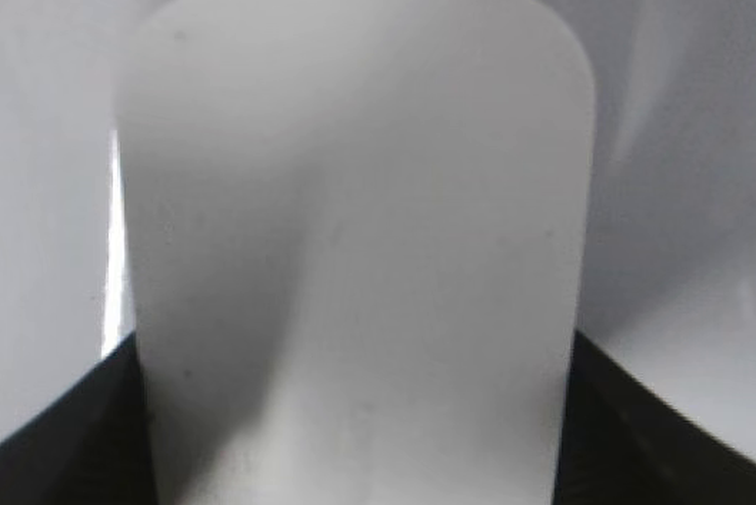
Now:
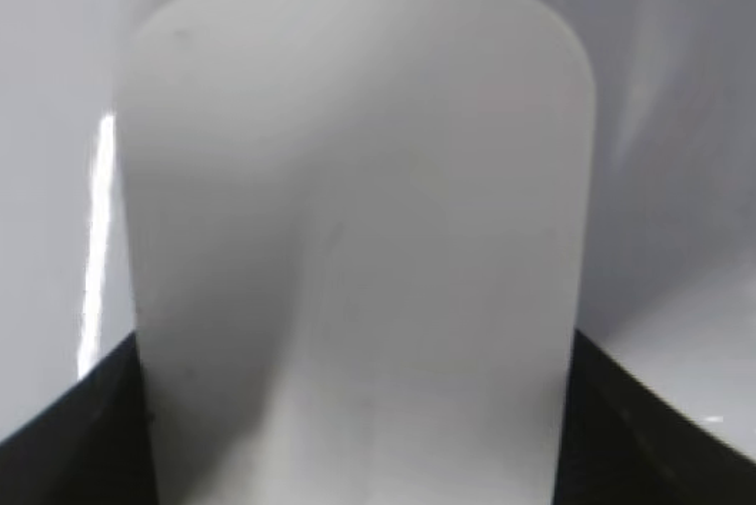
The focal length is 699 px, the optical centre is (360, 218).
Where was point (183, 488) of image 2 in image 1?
moved
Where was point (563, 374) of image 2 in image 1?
on the gripper
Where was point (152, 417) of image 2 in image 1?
on the gripper
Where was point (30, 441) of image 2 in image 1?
on the gripper
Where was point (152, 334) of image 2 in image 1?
moved
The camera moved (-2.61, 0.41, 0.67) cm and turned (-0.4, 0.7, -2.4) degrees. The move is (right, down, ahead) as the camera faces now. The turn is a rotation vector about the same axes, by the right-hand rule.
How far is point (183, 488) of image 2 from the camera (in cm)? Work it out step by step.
Same point in image 1: it moved, so can't triangulate
Depth by eye ≈ 10.7 cm
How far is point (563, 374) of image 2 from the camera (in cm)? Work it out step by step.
Same point in image 1: it moves with the camera, so can't triangulate
Depth by eye ≈ 9.8 cm
